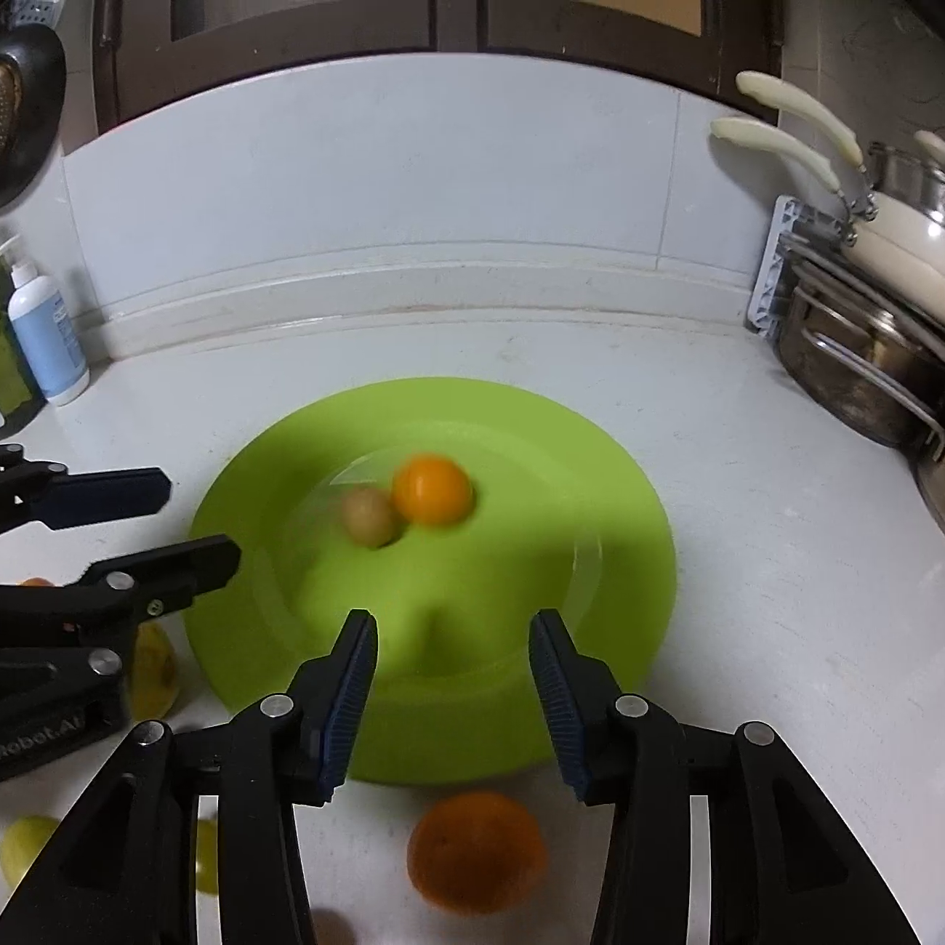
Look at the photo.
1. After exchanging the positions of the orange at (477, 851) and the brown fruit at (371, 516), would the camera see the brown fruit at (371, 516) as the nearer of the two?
Yes
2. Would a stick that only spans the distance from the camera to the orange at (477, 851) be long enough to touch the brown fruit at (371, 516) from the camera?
No
